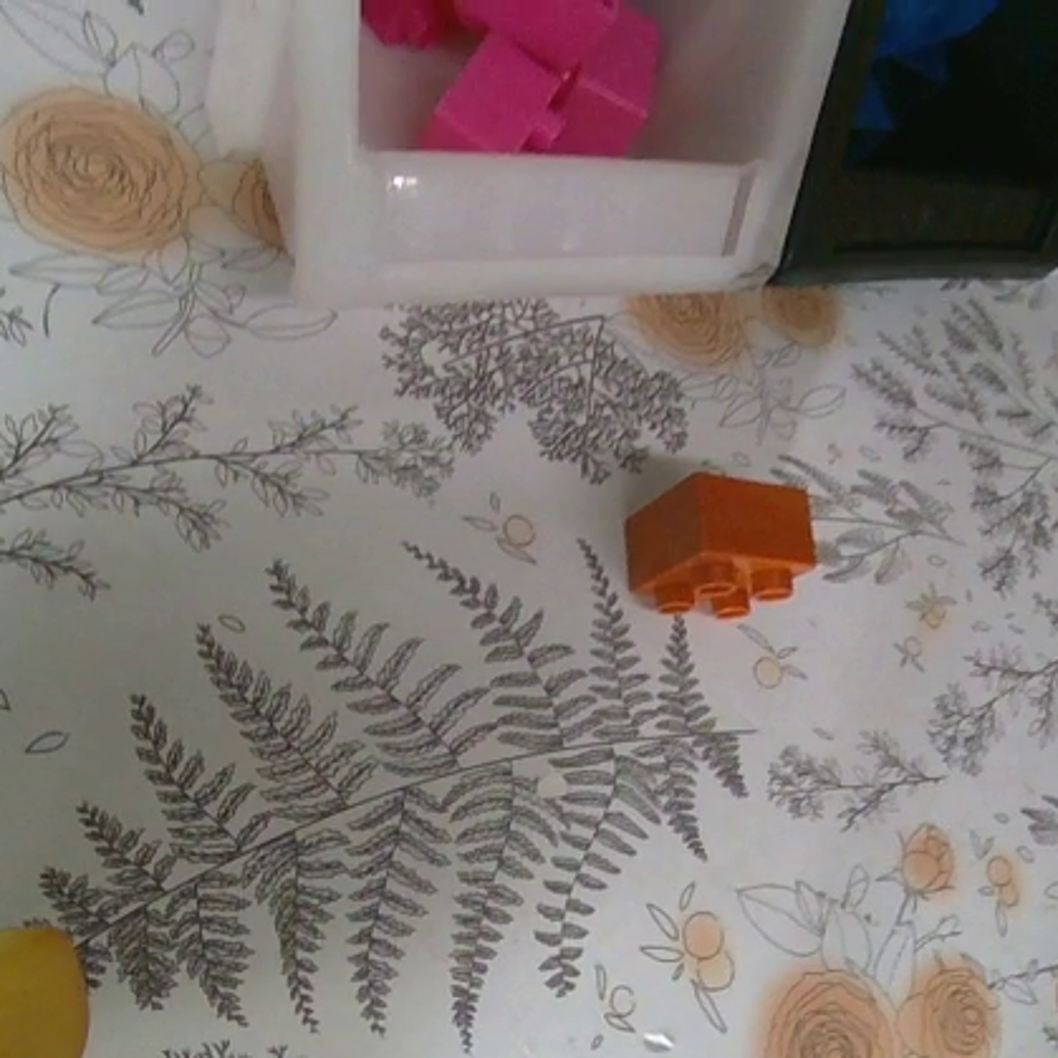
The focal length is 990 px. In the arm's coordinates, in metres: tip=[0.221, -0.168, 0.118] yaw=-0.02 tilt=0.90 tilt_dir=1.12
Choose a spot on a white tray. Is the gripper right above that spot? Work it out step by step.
White tray: at (544, 218)
Where the gripper would land: (310, 968)
Error right in the picture: about 0.029 m
Error up in the picture: about 0.148 m
Picture right, in the arm's axes = (cos(yaw), sin(yaw)) = (cos(-0.02), sin(-0.02)) = (1.000, -0.020)
Picture up, in the arm's axes = (-sin(yaw), cos(yaw)) = (0.020, 1.000)
Move = error right * picture right + error up * picture up = 0.029 * (1.000, -0.020) + 0.148 * (0.020, 1.000) = (0.032, 0.147) m
Target = tip + move = (0.221, -0.168) + (0.032, 0.147) = (0.253, -0.021) m
Distance to move = sqrt(0.032^2 + 0.147^2) = 0.150 m
Lined up (within 0.02 m)? 0.150 >= 0.02, so no
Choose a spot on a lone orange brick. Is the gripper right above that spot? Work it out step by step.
Lone orange brick: at (718, 536)
Where the gripper would land: (310, 968)
Error right in the picture: about 0.074 m
Error up in the picture: about 0.087 m
Picture right, in the arm's axes = (cos(yaw), sin(yaw)) = (cos(-0.02), sin(-0.02)) = (1.000, -0.020)
Picture up, in the arm's axes = (-sin(yaw), cos(yaw)) = (0.020, 1.000)
Move = error right * picture right + error up * picture up = 0.074 * (1.000, -0.020) + 0.087 * (0.020, 1.000) = (0.076, 0.086) m
Target = tip + move = (0.221, -0.168) + (0.076, 0.086) = (0.297, -0.082) m
Distance to move = sqrt(0.076^2 + 0.086^2) = 0.115 m
Lined up (within 0.02 m)? 0.115 >= 0.02, so no
